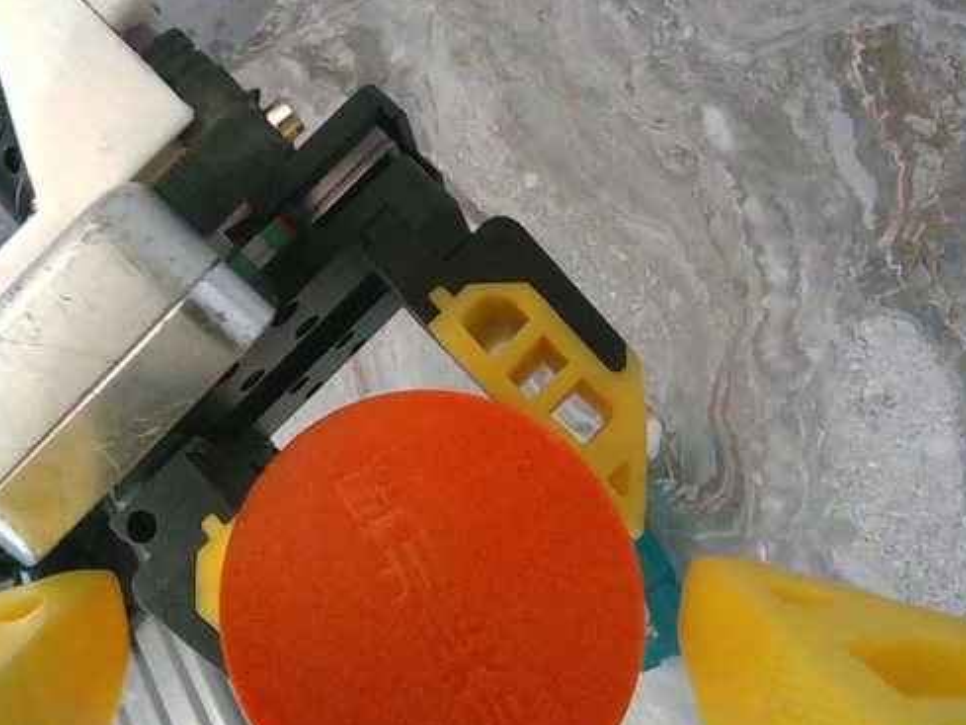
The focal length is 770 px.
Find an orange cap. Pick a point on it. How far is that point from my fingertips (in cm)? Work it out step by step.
Where the fingertips would meet: pixel (402, 601), depth ≈ 9.3 cm
Orange cap: pixel (433, 619), depth ≈ 8.7 cm
Forward = object depth − fingertip depth = 8.7 − 9.3 = -0.6 cm
Right of the fingertips ≈ 0.3 cm
Down from the fingertips ≈ -0.1 cm
Distance = √(forward² + right² + down²) = √((-0.6)² + 0.3² + (-0.1)²) = 0.7 cm
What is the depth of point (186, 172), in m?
0.091
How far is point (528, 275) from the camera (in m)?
0.144
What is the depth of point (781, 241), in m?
0.397
